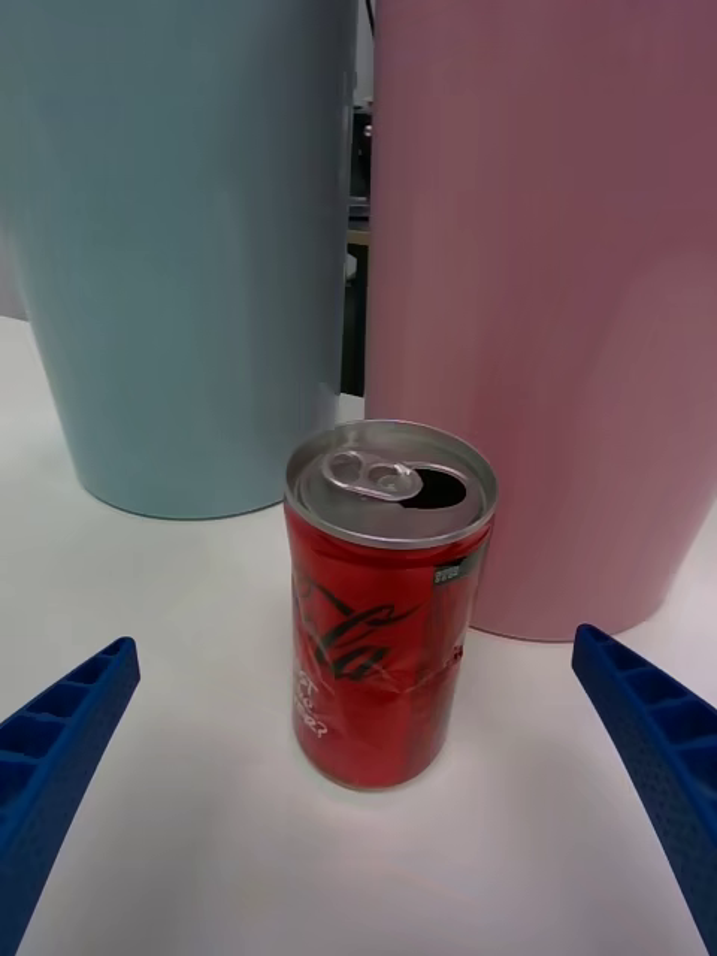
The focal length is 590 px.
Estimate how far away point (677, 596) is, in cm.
25.4
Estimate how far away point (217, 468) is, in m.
0.272
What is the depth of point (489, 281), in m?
0.162
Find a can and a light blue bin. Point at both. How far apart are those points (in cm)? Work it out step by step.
Can: pixel (389, 596), depth ~ 13.1 cm
Light blue bin: pixel (178, 254), depth ~ 21.4 cm
Gap across the image ~ 13.1 cm
Depth gap = 21.4 - 13.1 = 8.3 cm
Total distance = sqrt(gap across the image**2 + depth gap**2) = sqrt(13.1**2 + 8.3**2) = 15.5 cm
